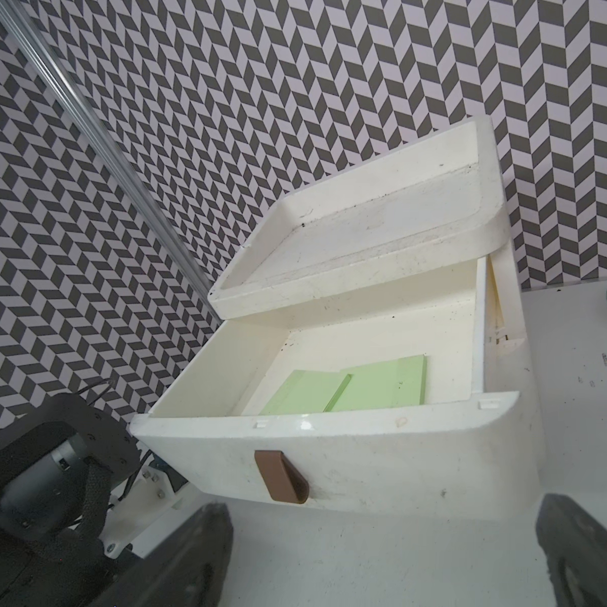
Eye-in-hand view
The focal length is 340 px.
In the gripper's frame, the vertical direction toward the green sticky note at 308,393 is down.
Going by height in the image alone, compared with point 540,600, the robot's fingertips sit higher.
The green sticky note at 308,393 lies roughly 204 mm from the fingertips.
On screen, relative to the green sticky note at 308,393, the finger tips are lower.
